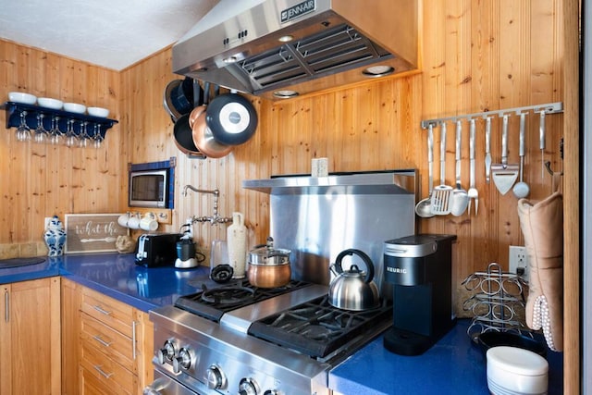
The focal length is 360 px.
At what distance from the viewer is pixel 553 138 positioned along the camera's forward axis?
113 centimetres

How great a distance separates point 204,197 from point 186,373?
1.25 metres

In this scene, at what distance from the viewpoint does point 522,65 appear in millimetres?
1194

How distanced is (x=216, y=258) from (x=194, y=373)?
0.84 m

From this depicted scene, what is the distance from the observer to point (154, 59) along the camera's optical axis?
2.72 metres

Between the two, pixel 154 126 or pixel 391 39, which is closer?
pixel 391 39

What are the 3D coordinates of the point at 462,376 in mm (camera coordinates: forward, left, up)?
(893, -414, -445)

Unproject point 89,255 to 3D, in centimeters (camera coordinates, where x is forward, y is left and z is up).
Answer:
(267, 154, -44)

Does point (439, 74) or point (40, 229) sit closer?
point (439, 74)

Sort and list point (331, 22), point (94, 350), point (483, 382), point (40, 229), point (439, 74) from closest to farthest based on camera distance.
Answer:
point (483, 382) → point (331, 22) → point (439, 74) → point (94, 350) → point (40, 229)

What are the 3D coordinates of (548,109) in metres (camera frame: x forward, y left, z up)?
(1.11, -0.78, 0.27)

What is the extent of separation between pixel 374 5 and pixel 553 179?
781mm

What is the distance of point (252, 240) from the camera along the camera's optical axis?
206 centimetres

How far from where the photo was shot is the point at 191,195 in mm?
2457

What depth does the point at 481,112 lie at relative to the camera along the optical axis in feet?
4.17

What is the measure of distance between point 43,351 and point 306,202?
181 centimetres

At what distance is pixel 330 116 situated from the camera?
1.71 metres

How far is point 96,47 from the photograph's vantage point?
8.55ft

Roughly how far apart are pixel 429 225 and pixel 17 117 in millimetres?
2781

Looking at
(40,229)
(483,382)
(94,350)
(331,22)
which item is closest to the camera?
(483,382)

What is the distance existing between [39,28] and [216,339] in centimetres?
242

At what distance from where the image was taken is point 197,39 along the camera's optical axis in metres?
1.38
